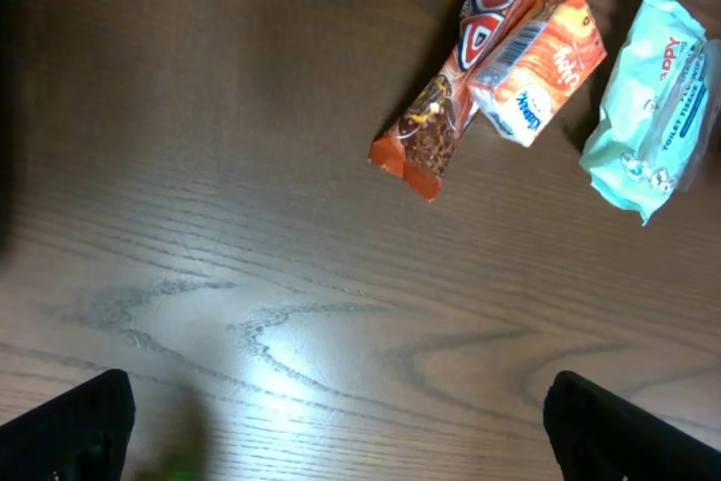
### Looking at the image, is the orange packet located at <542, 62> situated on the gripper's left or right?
Should be right.

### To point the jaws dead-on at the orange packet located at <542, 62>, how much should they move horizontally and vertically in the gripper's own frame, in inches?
You'd move 4.4in to the right and 2.2in up.

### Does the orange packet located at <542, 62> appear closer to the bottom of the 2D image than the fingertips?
No.

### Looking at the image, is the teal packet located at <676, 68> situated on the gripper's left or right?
Should be right.

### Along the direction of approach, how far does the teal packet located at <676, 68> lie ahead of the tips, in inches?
About 7.9in.

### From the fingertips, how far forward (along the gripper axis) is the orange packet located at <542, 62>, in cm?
Looks like 18.2cm.

